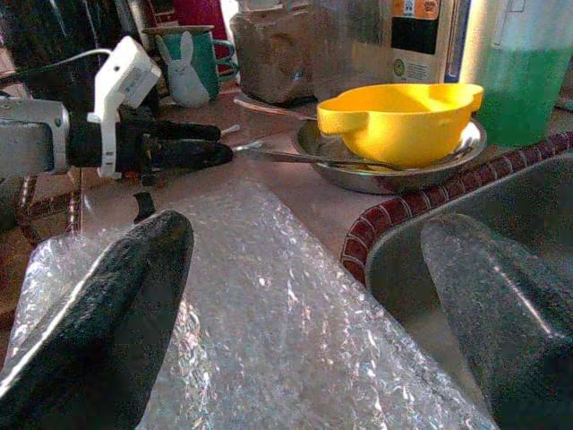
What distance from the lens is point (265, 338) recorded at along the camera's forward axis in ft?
0.542

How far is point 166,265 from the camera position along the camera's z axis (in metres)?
0.079

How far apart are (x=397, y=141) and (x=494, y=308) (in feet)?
0.707

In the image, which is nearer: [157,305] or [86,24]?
[157,305]

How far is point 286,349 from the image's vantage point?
158mm

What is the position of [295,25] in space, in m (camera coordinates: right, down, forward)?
(0.014, -0.217, 0.426)

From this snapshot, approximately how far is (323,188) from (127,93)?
0.179 metres

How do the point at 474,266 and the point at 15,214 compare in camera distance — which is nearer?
the point at 474,266

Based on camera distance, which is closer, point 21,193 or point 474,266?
point 474,266

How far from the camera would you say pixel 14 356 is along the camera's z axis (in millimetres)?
53

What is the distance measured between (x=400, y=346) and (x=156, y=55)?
1.568 ft

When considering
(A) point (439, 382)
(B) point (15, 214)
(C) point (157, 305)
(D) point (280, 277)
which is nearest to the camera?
(C) point (157, 305)

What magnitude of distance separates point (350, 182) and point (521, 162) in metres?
0.163

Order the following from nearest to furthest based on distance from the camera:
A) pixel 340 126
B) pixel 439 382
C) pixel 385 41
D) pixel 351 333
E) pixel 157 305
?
pixel 157 305, pixel 439 382, pixel 351 333, pixel 340 126, pixel 385 41

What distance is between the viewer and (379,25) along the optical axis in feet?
1.319

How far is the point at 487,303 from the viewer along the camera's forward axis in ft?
0.232

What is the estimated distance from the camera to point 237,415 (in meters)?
0.138

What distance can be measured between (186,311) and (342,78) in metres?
0.363

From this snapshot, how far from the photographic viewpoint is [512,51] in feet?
0.965

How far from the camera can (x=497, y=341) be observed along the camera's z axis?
0.068 meters

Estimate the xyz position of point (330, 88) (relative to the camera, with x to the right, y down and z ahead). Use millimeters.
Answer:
(60, -153, 456)

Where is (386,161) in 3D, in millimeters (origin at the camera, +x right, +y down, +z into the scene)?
(80, -37, 281)

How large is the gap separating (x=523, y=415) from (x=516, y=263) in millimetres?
26
